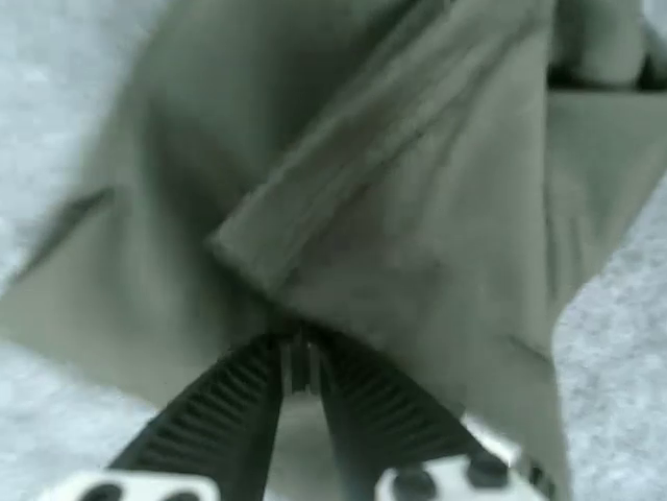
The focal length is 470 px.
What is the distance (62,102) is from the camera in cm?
12.4

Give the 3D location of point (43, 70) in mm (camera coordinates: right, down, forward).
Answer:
(-71, -44, 120)

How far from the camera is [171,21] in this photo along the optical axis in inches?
4.41

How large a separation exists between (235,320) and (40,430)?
8.7 cm

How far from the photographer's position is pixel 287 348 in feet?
0.40

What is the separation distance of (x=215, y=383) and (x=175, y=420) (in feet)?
0.04

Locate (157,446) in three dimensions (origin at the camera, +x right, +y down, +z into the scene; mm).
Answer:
(-30, 36, 85)

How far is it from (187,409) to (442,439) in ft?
0.16

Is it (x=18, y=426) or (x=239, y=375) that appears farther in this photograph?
(x=18, y=426)

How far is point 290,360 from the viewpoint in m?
0.12

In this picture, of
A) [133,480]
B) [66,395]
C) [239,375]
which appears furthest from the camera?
[66,395]

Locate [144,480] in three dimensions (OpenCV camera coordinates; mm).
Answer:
(-28, 36, 73)

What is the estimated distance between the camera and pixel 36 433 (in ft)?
0.54

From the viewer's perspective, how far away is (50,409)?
15.9 centimetres

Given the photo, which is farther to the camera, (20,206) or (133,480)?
(20,206)

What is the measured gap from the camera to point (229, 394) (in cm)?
10.1

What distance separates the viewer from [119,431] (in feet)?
0.53

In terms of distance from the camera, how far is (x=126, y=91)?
11.8cm

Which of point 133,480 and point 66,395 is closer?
point 133,480

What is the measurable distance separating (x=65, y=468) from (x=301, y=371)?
10.9 cm

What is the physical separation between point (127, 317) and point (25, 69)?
69mm

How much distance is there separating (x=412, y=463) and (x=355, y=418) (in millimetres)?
16

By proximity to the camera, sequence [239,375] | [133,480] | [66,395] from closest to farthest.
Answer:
[133,480] < [239,375] < [66,395]
